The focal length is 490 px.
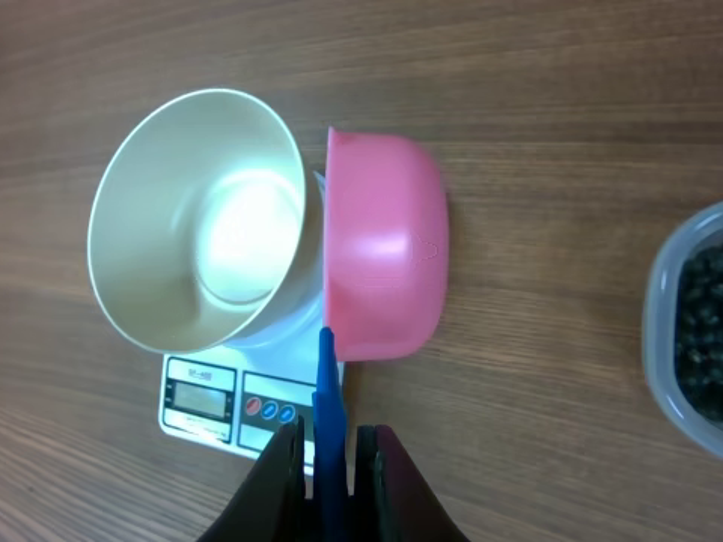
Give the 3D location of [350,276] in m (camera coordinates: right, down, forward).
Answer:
(-0.003, 0.001, 0.122)

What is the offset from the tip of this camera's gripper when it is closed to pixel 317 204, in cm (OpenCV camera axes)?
(-2.2, -7.4, 19.1)

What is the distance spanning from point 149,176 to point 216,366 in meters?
0.147

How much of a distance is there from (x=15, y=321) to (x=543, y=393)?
516 mm

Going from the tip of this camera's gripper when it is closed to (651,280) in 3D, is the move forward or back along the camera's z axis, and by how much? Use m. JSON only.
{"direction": "forward", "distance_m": 0.134}

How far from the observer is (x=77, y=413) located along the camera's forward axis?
0.441 metres

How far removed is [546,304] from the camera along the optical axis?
309 mm

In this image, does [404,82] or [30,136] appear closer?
[404,82]

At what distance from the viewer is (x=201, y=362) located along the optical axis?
0.369m

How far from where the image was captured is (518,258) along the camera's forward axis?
0.320 metres

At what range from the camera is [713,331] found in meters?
0.232

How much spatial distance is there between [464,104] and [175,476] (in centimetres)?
36.6

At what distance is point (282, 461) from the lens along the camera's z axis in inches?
2.96

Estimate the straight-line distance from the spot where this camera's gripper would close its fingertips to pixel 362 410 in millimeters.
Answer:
254

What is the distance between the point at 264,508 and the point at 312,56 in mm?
408

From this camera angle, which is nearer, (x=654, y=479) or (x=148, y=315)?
(x=654, y=479)

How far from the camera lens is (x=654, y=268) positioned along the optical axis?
22.9 centimetres

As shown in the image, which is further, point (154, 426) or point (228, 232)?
point (154, 426)

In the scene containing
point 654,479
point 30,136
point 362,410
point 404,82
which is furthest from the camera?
point 30,136

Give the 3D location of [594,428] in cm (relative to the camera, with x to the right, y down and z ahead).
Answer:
(13.4, 9.1, 28.8)

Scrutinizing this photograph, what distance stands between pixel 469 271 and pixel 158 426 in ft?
0.937

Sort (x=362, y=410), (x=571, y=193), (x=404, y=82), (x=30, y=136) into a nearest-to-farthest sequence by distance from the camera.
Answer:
1. (x=571, y=193)
2. (x=362, y=410)
3. (x=404, y=82)
4. (x=30, y=136)

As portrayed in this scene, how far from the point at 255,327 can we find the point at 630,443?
221 mm

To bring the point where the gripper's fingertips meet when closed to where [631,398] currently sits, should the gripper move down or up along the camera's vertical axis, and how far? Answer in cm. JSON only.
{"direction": "down", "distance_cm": 3.8}

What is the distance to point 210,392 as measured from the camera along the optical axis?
1.196ft

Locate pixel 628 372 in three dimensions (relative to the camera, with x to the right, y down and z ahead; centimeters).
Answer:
(15.3, 5.8, 28.6)

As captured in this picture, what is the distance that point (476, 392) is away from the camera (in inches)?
12.40
